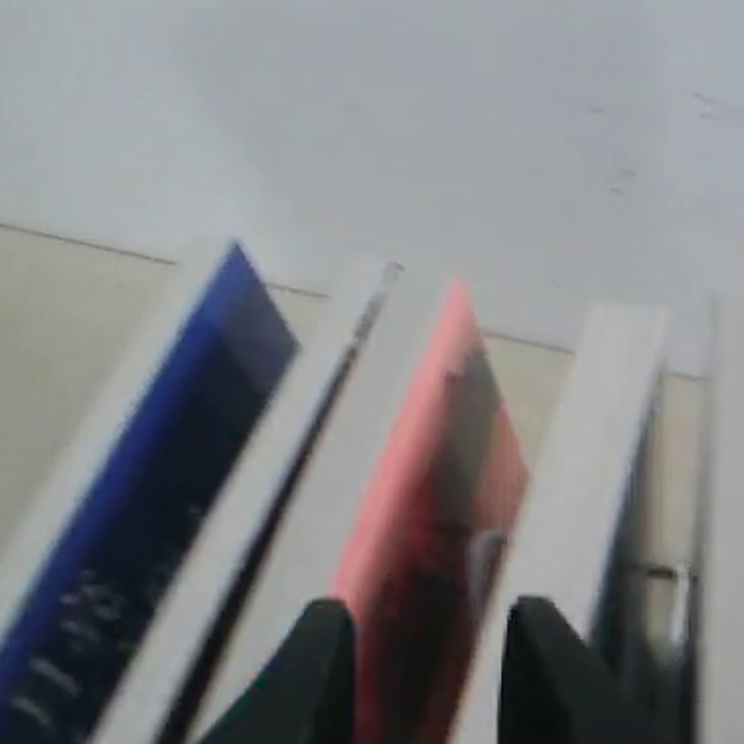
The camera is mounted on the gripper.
tool tip to the pink-spined book at (439,452) along axis: 0.13 m
